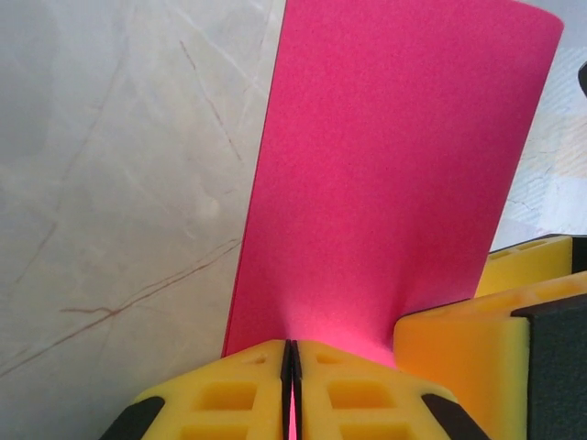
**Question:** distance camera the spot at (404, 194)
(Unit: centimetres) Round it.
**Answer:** Roughly 10 cm

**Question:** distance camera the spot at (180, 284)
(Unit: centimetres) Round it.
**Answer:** Roughly 7 cm

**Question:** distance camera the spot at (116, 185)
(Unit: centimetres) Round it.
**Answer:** Roughly 5 cm

